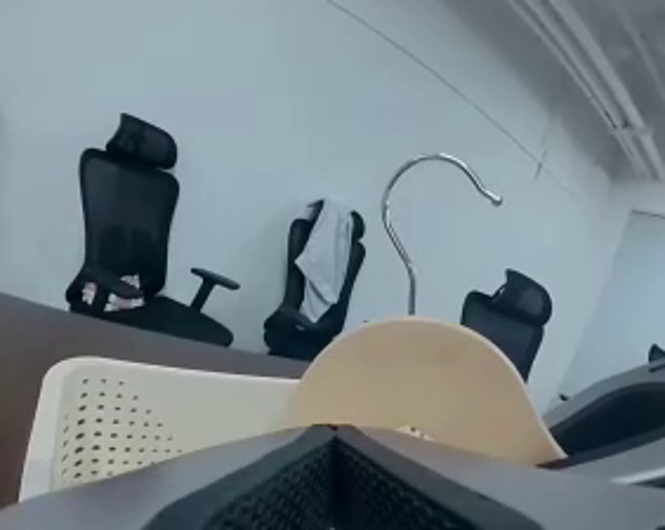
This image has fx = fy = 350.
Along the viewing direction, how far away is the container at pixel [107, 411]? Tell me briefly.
I'd estimate 0.7 ft.
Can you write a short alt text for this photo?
A tilted gripper-camera view of an office with black chairs along a pale wall.
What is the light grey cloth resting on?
The light grey cloth is draped over the back of the middle black office chair.
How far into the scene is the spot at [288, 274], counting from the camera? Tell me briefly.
It's about 5.7 ft away.
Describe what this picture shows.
A wooden hanger with a metal hook and a cream perforated basket are seen close up in front of the gripper, with black mesh office chairs against a plain wall behind them.
